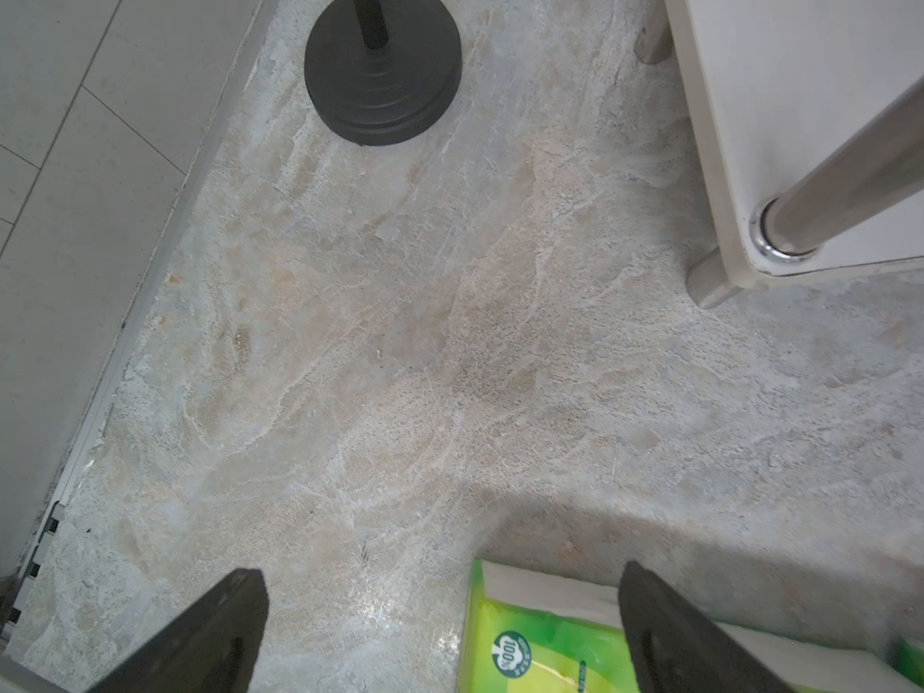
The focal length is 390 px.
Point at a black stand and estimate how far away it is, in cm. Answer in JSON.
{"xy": [384, 61], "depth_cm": 25.8}
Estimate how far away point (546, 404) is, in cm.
23.2
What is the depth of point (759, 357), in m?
0.224
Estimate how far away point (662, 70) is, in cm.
25.7
